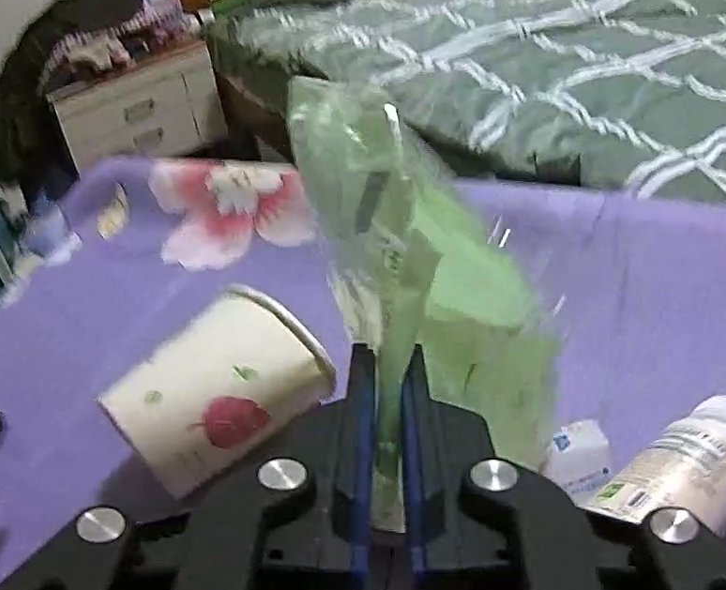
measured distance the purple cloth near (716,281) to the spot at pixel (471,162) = 61.4 centimetres
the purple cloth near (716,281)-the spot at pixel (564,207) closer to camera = the purple cloth near (716,281)
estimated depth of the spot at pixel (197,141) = 191.9 centimetres
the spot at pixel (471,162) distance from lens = 84.3 centimetres
